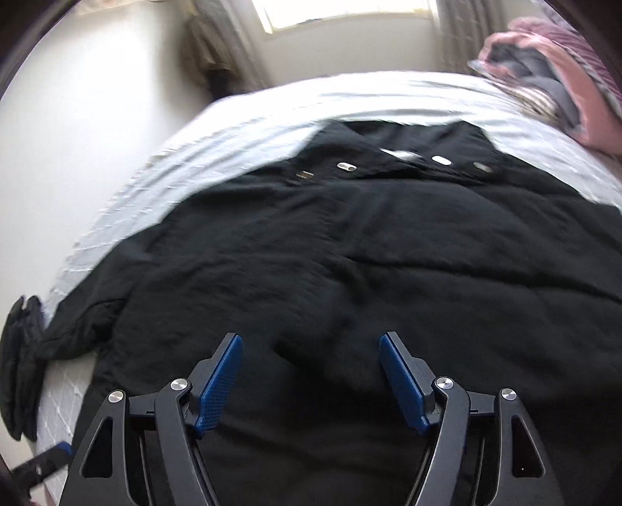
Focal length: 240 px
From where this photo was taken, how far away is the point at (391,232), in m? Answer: 0.171
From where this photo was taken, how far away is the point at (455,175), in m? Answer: 0.189
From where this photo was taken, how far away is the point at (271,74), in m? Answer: 1.722
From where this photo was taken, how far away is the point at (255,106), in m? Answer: 0.690
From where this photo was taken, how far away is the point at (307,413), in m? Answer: 0.120
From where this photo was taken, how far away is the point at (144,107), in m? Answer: 1.173
